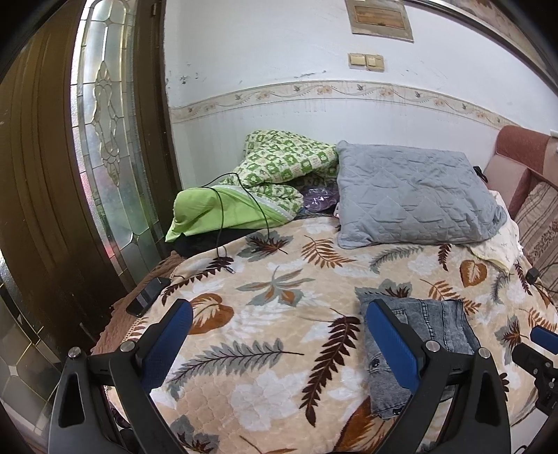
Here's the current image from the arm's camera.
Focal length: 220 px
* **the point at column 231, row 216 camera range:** 63.0 cm
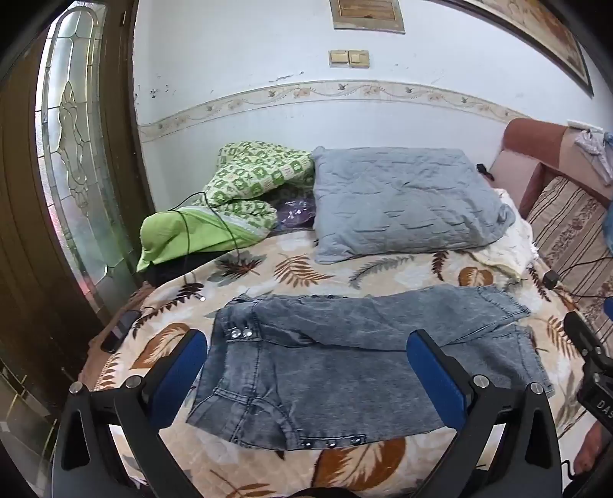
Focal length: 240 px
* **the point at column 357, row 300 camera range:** 43.4 cm
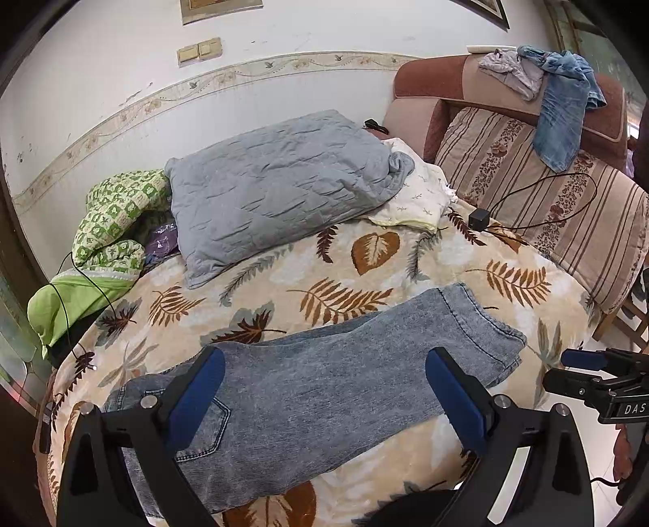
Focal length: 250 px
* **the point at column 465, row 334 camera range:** 30.9 cm
